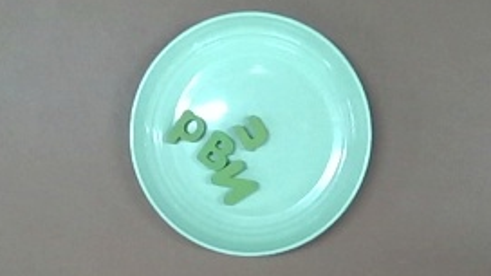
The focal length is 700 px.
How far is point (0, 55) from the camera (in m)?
0.600
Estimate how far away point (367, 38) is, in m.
0.587
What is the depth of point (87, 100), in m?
0.603
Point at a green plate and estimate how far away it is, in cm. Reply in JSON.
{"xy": [250, 116], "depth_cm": 59.3}
